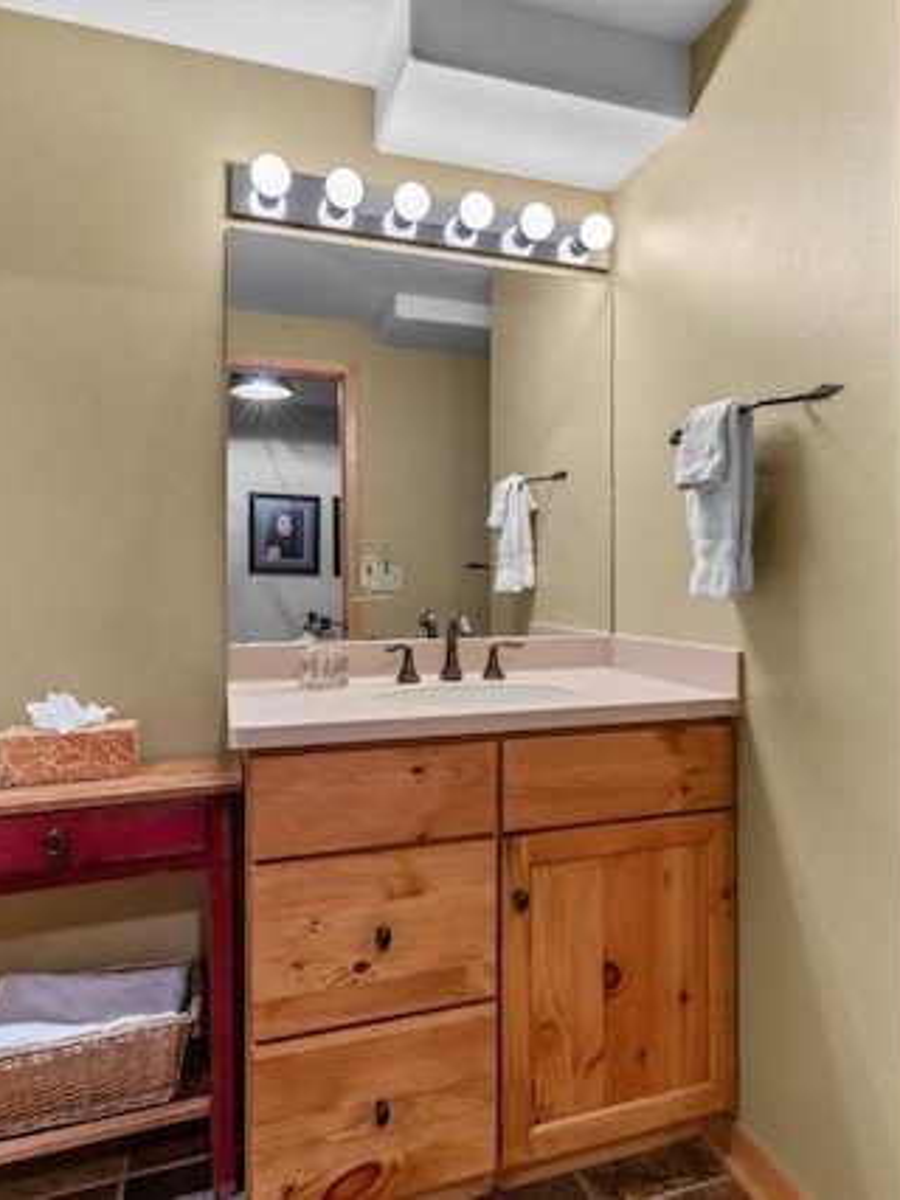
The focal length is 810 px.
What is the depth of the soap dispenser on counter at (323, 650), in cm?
187.8
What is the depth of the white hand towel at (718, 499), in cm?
150.3
